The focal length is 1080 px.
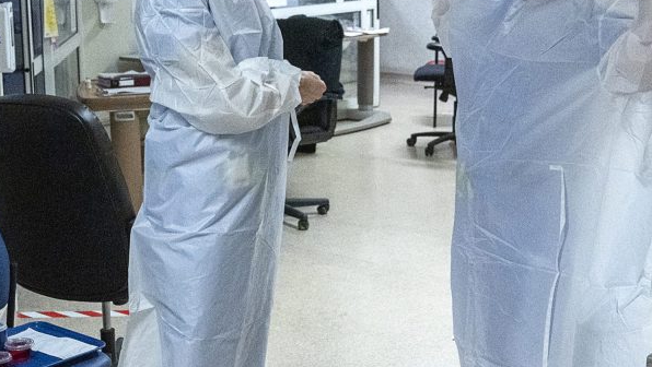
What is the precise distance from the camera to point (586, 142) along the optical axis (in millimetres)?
2280

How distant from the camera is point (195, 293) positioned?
2.26 metres

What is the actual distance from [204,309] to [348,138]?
197 inches

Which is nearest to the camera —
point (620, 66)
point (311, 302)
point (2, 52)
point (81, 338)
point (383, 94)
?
point (620, 66)

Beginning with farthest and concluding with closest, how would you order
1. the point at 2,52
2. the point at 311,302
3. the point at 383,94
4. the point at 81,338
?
the point at 383,94 → the point at 311,302 → the point at 2,52 → the point at 81,338

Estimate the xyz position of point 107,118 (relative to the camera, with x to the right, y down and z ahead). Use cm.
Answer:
(-119, -36, 599)

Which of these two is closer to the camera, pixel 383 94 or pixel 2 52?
pixel 2 52

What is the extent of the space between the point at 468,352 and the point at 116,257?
3.03ft

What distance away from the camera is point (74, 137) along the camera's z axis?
2.69m

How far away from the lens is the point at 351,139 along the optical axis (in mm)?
7192

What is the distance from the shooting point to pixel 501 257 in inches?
94.4

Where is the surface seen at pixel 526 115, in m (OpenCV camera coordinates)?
(0.43, -0.15, 2.32)

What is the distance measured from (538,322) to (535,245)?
0.17m

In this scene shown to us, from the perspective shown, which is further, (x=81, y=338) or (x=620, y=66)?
(x=81, y=338)

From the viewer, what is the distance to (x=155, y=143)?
228 centimetres

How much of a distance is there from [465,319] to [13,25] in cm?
229

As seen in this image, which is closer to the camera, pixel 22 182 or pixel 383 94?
pixel 22 182

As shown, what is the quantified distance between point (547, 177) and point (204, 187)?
0.73 meters

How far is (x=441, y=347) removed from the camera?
366 centimetres

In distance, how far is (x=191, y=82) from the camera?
215cm

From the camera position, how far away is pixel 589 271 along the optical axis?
2314 millimetres

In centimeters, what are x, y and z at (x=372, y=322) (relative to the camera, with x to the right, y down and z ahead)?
(17, 50, 393)

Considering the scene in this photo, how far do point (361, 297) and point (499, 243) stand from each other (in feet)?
6.03
